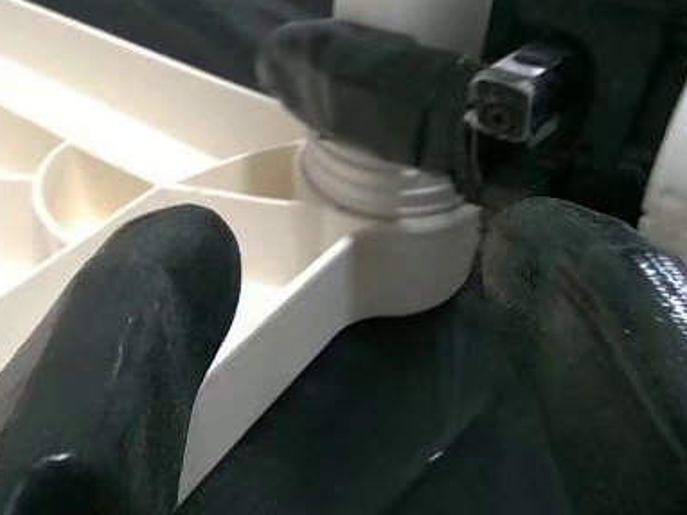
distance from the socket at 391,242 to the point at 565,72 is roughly 61 millimeters
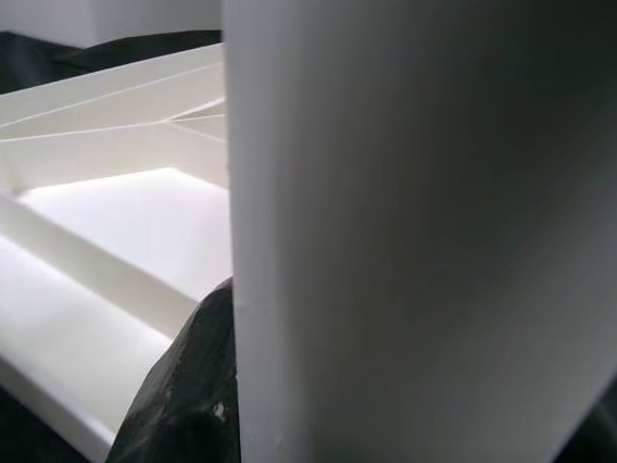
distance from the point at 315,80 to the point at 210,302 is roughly 40 millimeters
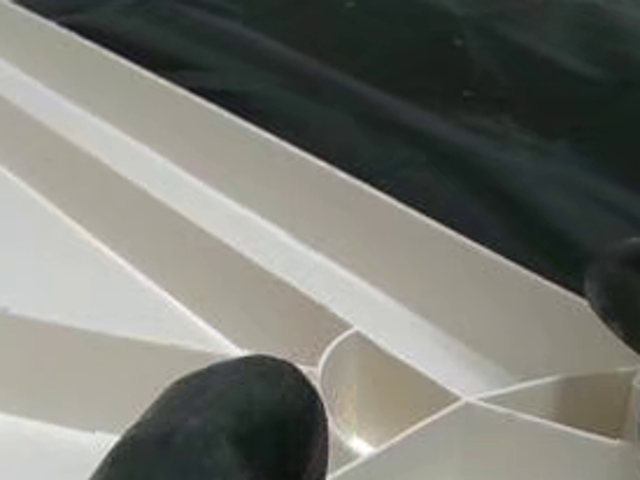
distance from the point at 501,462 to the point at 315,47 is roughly 292 millimeters
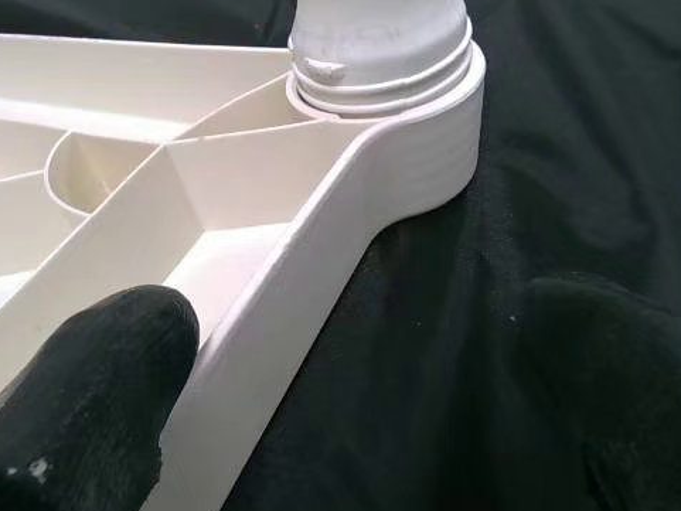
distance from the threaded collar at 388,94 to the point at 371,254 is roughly 46 millimeters
